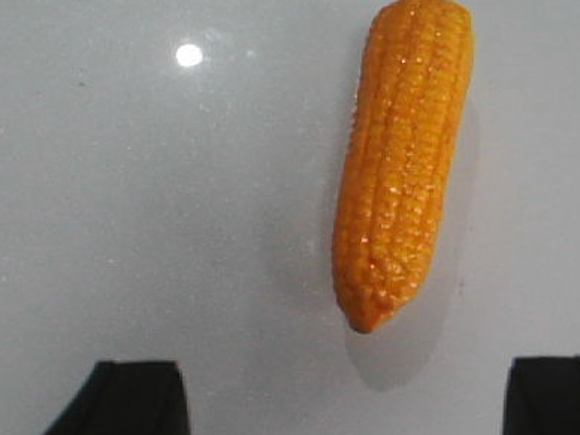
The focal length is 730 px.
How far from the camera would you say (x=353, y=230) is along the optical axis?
0.266m

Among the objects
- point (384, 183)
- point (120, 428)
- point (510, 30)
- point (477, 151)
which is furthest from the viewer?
point (510, 30)

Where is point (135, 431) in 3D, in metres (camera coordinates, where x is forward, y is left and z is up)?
(0.093, 0.019, -0.027)

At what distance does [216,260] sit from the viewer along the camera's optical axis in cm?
29.8

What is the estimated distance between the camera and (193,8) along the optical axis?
339 millimetres

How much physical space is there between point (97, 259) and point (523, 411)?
0.227 metres

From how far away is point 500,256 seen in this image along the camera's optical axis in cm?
29.7

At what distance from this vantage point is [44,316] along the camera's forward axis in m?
0.291

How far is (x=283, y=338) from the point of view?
28.8 centimetres

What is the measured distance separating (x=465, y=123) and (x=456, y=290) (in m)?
0.075

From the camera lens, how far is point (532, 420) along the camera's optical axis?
3.79 inches

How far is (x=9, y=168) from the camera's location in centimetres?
31.2

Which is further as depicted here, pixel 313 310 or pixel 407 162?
pixel 313 310

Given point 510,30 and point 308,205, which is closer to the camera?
point 308,205

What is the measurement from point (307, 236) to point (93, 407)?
206mm

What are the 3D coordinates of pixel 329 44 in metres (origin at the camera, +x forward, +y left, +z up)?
(0.332, -0.018, 0.078)

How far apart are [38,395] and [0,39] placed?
0.516ft

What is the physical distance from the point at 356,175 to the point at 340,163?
41 mm

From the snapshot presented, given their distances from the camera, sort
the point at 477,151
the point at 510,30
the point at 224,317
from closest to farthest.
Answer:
the point at 224,317
the point at 477,151
the point at 510,30

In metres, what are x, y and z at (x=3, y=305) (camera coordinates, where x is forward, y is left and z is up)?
(0.293, 0.110, -0.034)

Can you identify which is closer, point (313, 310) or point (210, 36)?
point (313, 310)

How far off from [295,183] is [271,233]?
0.081 feet

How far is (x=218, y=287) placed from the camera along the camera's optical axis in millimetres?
294
